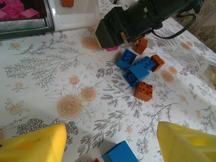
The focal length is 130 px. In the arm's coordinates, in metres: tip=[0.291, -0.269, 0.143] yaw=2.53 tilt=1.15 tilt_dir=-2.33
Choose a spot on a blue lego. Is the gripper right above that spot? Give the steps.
Blue lego: at (120, 153)
Where the gripper would land: (84, 156)
Offset right in the picture ≈ 0.043 m
Offset up in the picture ≈ 0.002 m
Picture right, in the arm's axes = (cos(yaw), sin(yaw)) = (cos(2.53), sin(2.53)) = (-0.819, 0.574)
Picture up, in the arm's axes = (-sin(yaw), cos(yaw)) = (-0.574, -0.819)
Move = offset right × picture right + offset up × picture up = 0.043 × (-0.819, 0.574) + 0.002 × (-0.574, -0.819) = (-0.036, 0.023) m
Target = tip + move = (0.291, -0.269) + (-0.036, 0.023) = (0.255, -0.246) m
Length of the move = √((-0.036)² + 0.023²) = 0.043 m
Lined up (within 0.02 m)? 0.043 ≥ 0.02, so no
